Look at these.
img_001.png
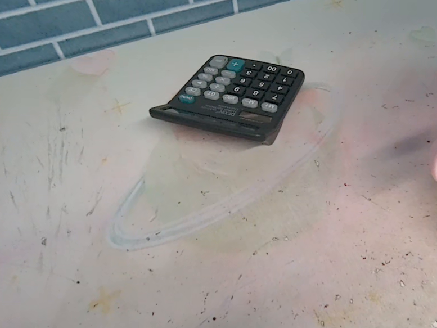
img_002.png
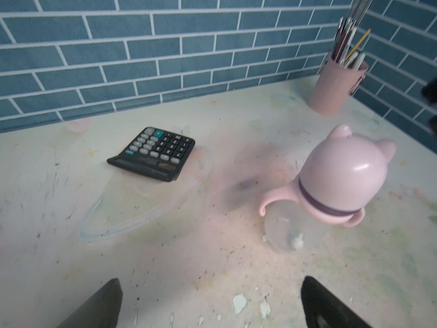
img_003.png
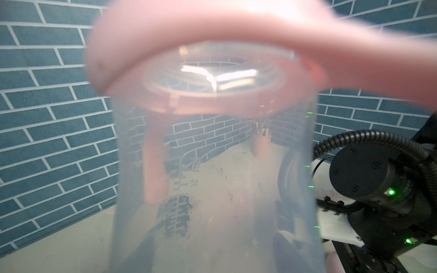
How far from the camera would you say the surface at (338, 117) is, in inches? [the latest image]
26.5 inches.
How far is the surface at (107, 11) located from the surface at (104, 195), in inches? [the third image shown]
20.7 inches.
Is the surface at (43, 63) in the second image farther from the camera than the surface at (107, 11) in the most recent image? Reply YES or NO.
NO.
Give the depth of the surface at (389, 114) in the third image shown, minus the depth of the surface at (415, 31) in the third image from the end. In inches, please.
4.0 inches.
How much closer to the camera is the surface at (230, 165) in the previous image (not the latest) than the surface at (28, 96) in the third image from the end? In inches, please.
4.2 inches.
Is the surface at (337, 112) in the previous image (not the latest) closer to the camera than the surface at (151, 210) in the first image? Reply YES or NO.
NO.
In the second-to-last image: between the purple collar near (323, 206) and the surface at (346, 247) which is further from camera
The surface at (346, 247).
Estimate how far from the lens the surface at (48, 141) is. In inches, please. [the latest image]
16.2 inches.
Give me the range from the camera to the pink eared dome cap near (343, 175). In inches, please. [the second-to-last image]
6.7 inches.
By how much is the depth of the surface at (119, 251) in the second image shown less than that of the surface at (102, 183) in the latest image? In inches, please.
10.7 inches.
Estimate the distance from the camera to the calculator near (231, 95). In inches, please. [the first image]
15.8 inches.
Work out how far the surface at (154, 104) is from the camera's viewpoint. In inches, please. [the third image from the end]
17.5 inches.
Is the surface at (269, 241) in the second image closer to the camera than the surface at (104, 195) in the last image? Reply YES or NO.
YES.
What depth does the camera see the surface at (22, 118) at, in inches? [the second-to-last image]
15.2 inches.
